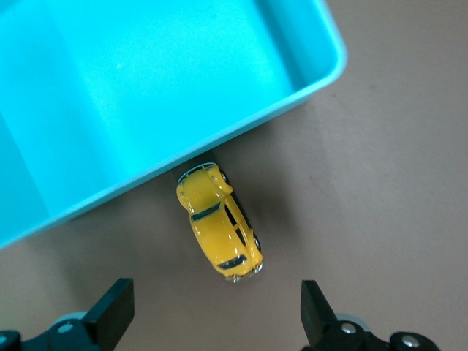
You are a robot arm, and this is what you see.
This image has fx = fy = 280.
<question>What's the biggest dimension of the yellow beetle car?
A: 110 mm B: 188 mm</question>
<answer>A</answer>
